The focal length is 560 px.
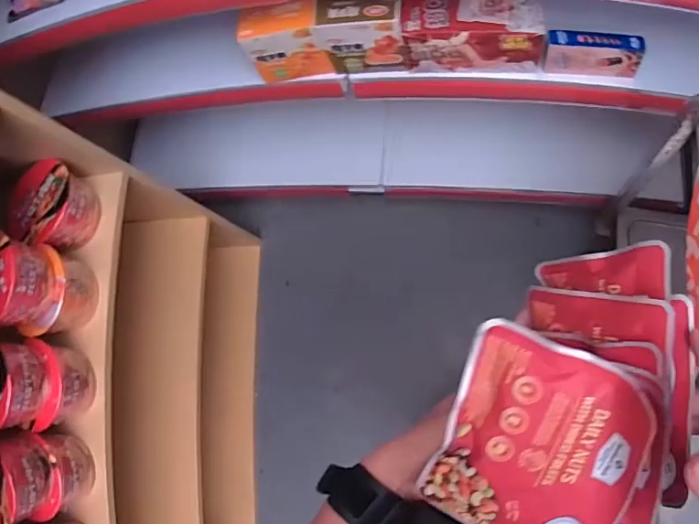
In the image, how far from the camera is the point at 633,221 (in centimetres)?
106.2

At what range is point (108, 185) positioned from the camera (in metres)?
0.834

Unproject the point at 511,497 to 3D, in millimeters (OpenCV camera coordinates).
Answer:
(89, 132, 285)

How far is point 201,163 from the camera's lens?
1.426 meters

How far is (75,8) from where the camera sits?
2.342 feet

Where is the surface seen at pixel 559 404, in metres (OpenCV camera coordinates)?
(0.108, 0.073, 0.269)

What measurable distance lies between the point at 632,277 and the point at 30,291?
70.0 cm

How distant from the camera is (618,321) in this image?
303 millimetres

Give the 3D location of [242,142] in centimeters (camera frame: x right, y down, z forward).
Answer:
(-27.1, -30.1, 137.1)

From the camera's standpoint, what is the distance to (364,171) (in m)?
1.283

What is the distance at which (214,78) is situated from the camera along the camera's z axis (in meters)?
0.933

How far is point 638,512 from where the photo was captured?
26.2 cm

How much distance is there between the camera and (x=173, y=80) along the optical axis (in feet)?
3.170
